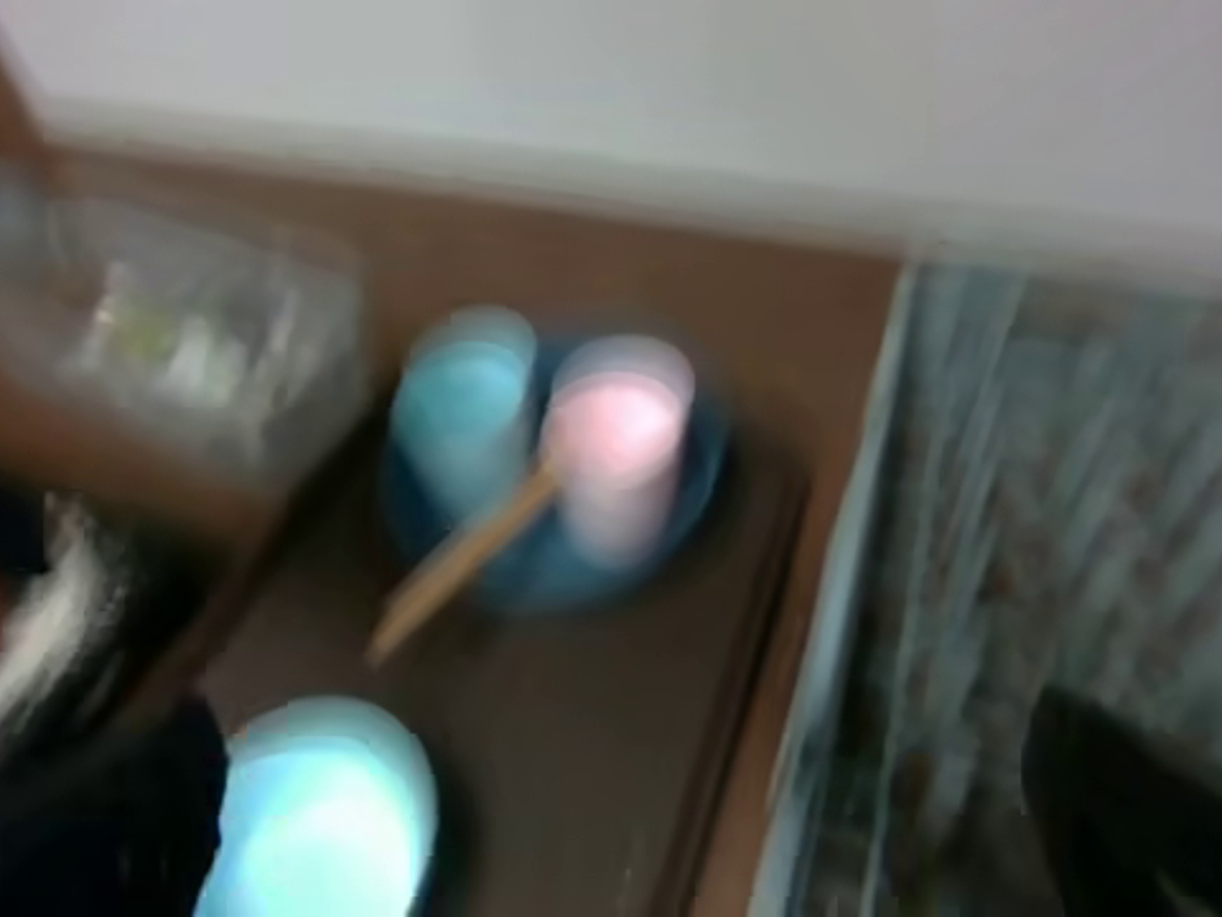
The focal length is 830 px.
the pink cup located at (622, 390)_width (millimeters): 71
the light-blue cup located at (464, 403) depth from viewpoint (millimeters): 502
